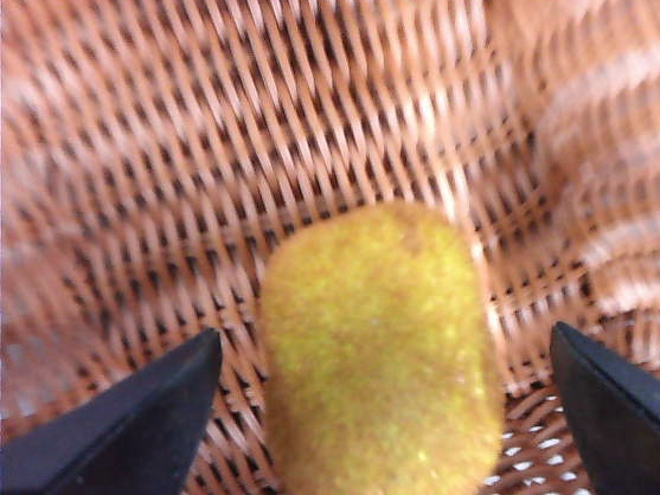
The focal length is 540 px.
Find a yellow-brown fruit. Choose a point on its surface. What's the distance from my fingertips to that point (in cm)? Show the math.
Where the fingertips would meet: pixel (392, 340), depth ~ 12.3 cm
Yellow-brown fruit: pixel (379, 353), depth ~ 10.8 cm
Ahead = object depth - fingertip depth = 10.8 - 12.3 = -1.5 cm
Right of the fingertips ~ -0.3 cm
Down from the fingertips ~ -0.1 cm
Straight-line distance = sqrt(ahead**2 + right**2 + down**2) = sqrt((-1.5)**2 + (-0.3)**2 + (-0.1)**2) = 1.5 cm
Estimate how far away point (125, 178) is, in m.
0.149
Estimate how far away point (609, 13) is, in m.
0.127
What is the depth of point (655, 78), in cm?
12.2
